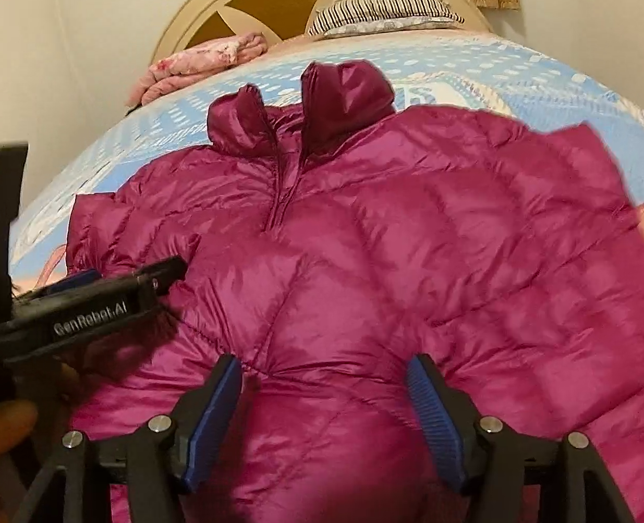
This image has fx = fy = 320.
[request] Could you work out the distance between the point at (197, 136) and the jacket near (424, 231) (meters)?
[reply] 0.42
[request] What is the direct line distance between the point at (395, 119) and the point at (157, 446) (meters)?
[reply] 0.27
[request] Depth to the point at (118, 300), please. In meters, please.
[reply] 0.12
